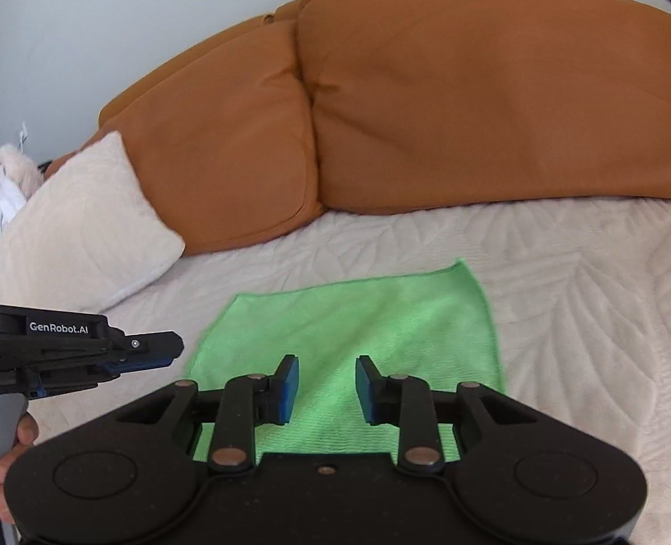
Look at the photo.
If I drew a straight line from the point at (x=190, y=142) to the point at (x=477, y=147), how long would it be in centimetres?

42.0 cm

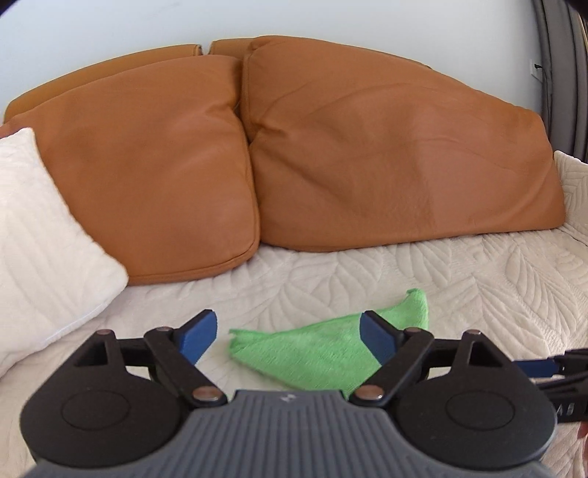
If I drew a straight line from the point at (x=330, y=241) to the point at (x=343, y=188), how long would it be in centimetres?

8.4 cm

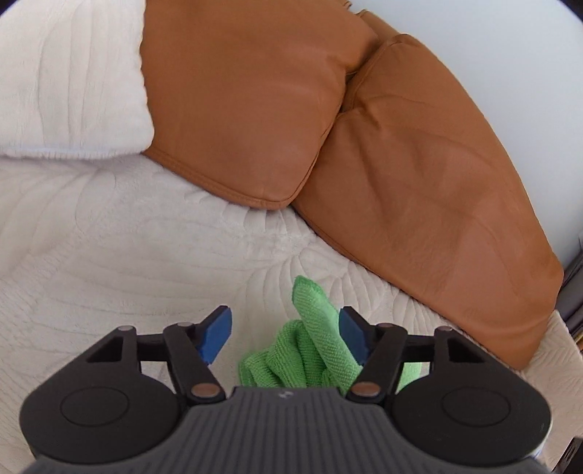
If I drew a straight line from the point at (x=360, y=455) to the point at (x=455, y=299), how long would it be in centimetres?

47.4 cm

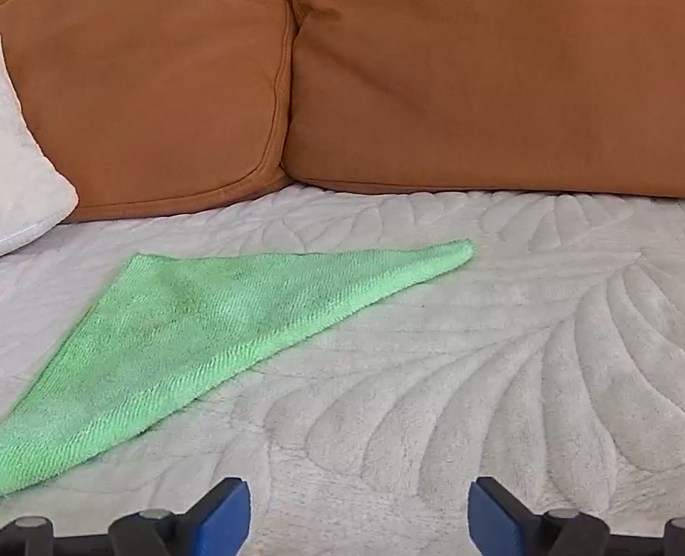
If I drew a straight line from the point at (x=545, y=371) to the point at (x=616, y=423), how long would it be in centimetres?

4.5 cm

